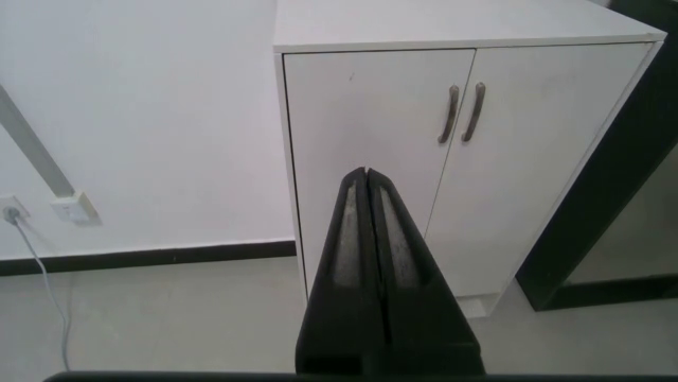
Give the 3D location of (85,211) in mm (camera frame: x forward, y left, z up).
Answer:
(861, 629, -38)

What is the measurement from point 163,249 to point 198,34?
0.64m

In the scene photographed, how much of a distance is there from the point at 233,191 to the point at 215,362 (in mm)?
430

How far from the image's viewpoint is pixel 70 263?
39.58 inches

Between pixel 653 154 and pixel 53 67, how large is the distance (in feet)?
3.57

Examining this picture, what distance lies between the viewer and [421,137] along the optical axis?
1.656 feet

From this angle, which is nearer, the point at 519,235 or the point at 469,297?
the point at 519,235

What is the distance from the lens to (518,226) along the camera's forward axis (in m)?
0.68

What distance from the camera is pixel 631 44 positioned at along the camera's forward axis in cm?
44.4

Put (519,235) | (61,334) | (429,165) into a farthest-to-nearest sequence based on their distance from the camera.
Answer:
(61,334)
(519,235)
(429,165)

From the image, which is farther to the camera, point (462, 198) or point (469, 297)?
point (469, 297)

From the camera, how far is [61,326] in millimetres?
923

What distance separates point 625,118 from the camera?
2.117 feet

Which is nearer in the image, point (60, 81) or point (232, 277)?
point (60, 81)

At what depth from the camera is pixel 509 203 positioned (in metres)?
0.63

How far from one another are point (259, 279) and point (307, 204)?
545 millimetres

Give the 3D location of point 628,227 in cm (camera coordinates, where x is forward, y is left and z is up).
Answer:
(72.4, -61.3, -6.6)

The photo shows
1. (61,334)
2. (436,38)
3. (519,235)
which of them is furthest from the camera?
(61,334)

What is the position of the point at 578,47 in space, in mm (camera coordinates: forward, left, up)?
(437, -307, 189)

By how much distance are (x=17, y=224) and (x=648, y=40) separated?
133.3 cm

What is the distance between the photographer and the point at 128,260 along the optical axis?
1.01 m

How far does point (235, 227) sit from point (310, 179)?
0.53 meters

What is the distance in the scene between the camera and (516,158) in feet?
1.82
